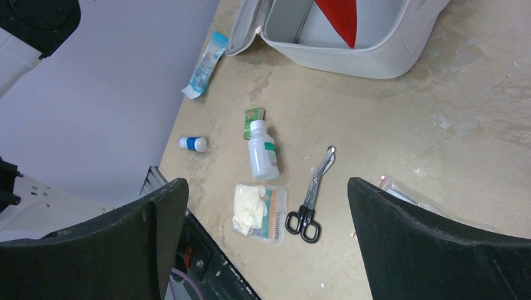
Width of the bottle at (264, 165) greater than 61 millimeters? No
Estimate the actual length of the bottle at (264, 165). Measure in millimeters. Reply in plain English. The real-world length of the bottle at (264, 165) comes to approximately 104 millimeters.
Distance of the bottle at (264, 165) from the lens in millimeters? Reply in plain English. From the lens, the bottle at (264, 165) is about 435 millimeters away.
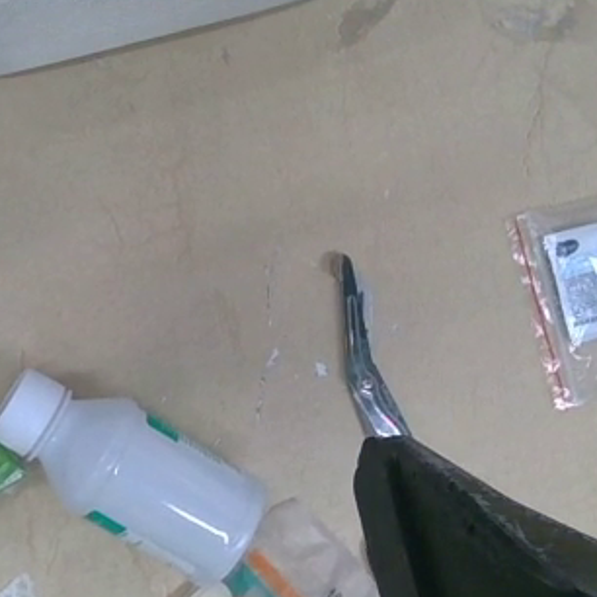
Distance of the bottle at (133, 477) from the lens in millimeters? Reply in plain English. From the lens, the bottle at (133, 477) is about 292 millimeters away.
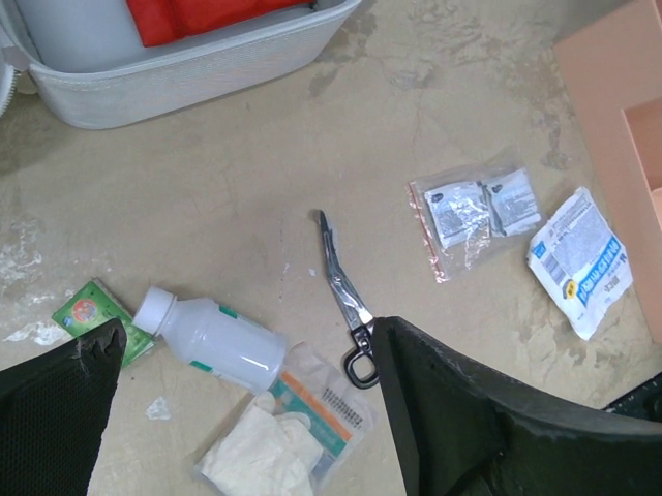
Distance of the bottle at (214, 338) from the lens in millimeters? Reply in plain English. From the lens, the bottle at (214, 338) is about 284 millimeters away.
